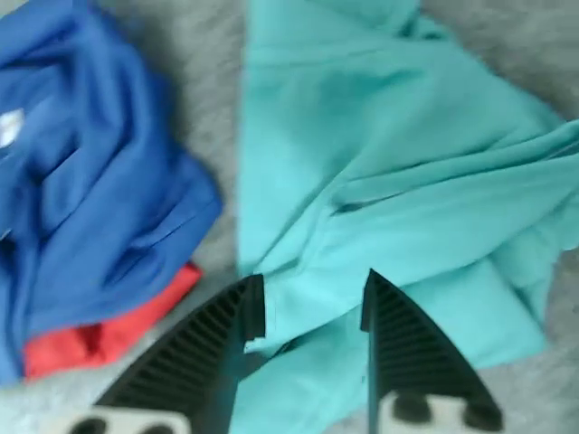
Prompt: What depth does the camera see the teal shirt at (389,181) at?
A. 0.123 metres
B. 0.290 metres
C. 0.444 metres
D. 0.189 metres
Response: D

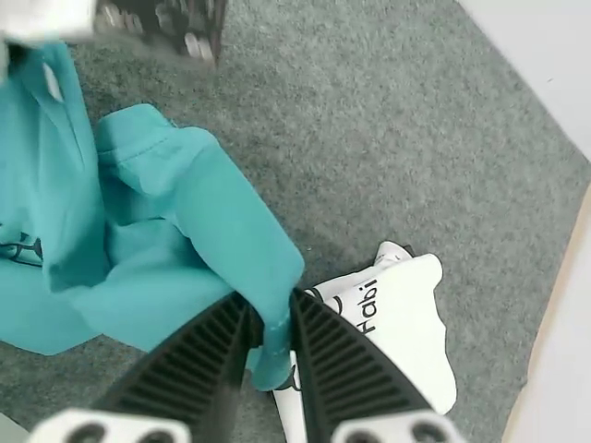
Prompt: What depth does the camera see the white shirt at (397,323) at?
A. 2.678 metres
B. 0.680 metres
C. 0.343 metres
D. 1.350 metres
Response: C

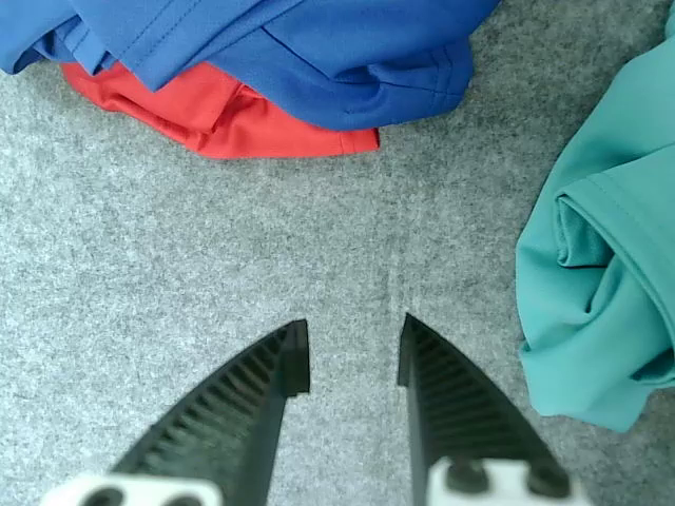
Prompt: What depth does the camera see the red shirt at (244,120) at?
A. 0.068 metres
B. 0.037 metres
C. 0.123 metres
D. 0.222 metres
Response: D

